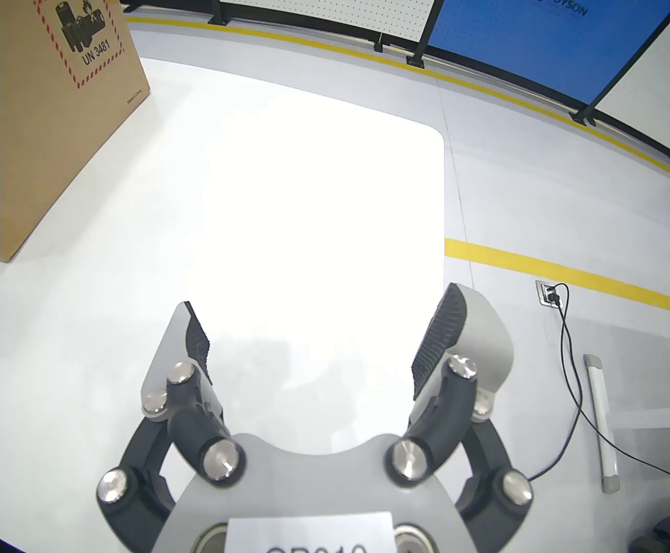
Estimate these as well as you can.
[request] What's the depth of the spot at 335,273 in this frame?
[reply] The spot at 335,273 sits about 0.27 m away.
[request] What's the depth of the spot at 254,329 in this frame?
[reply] The spot at 254,329 sits about 0.24 m away.
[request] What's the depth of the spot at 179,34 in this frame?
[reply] The spot at 179,34 sits about 1.58 m away.
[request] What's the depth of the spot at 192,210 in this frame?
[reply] The spot at 192,210 sits about 0.29 m away.
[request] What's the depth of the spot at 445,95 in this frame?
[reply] The spot at 445,95 sits about 1.66 m away.
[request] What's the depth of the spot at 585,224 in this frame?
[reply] The spot at 585,224 sits about 1.31 m away.
